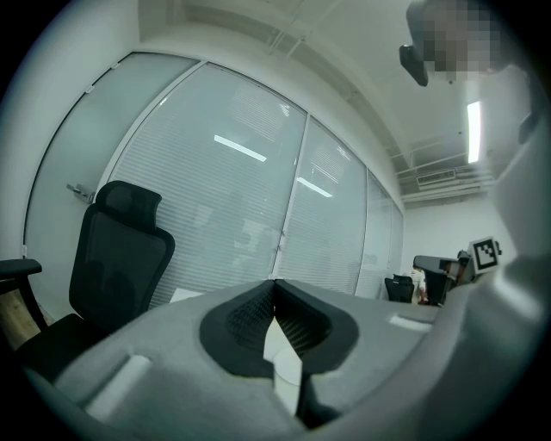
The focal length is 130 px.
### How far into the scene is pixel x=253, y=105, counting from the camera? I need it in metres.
0.800 metres.

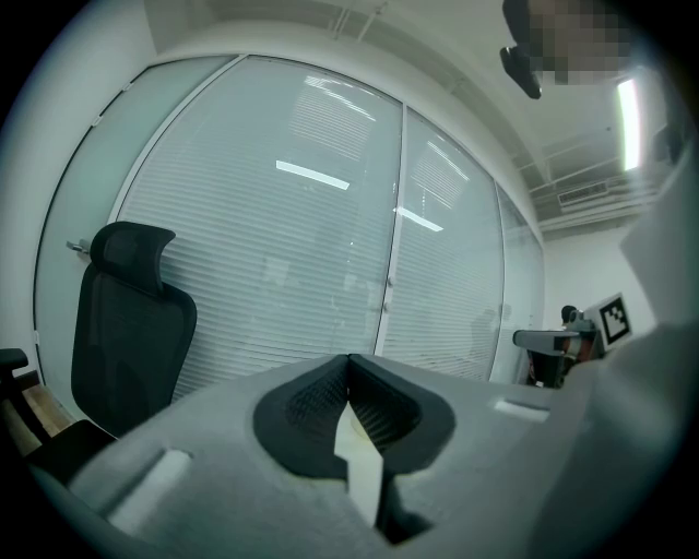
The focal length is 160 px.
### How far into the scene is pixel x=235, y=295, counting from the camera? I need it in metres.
0.436 metres.

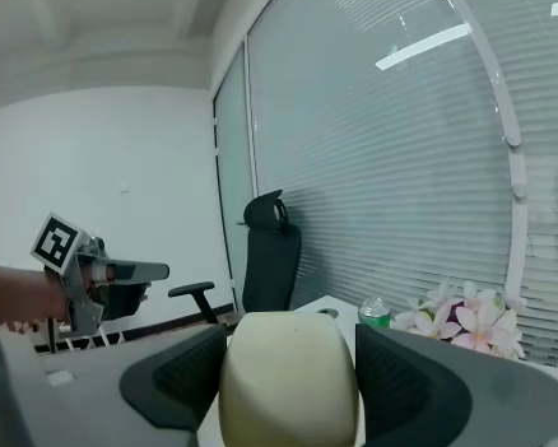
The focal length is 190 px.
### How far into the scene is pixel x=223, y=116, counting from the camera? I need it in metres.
1.598 metres.

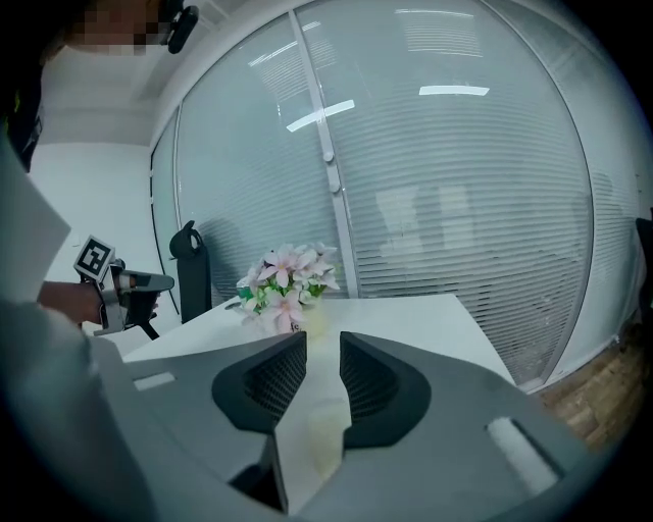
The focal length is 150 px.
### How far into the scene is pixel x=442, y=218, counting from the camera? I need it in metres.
0.354 metres.

